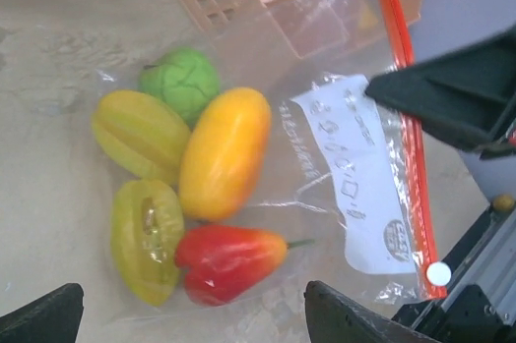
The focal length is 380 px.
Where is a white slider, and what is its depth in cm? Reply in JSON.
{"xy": [436, 273], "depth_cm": 24.9}
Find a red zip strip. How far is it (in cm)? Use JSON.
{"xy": [407, 136], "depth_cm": 25.2}
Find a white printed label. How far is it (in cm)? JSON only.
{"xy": [357, 183], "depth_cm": 23.9}
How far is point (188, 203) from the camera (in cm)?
29.0
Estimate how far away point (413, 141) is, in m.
0.25
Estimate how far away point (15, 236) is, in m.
0.29
